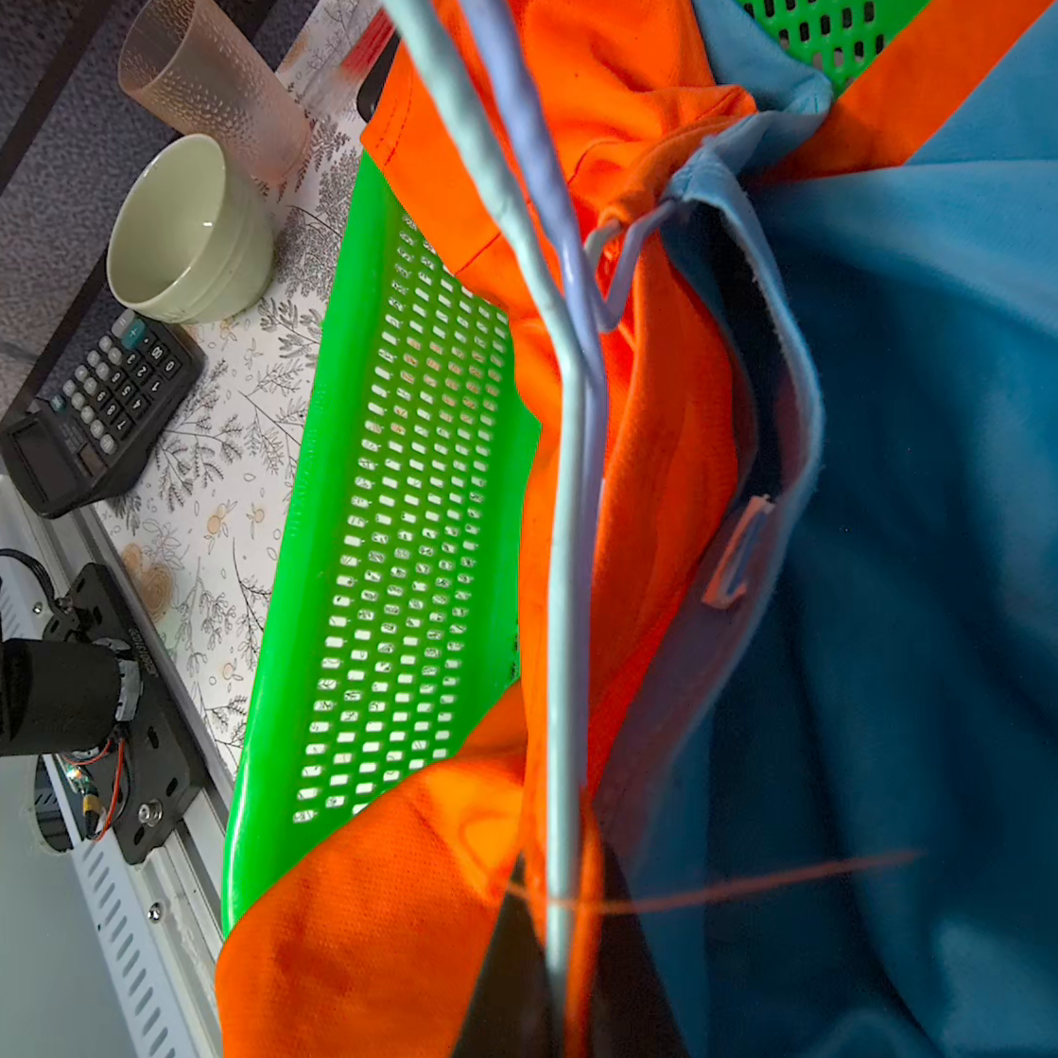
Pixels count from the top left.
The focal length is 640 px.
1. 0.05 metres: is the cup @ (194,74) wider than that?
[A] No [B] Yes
[B]
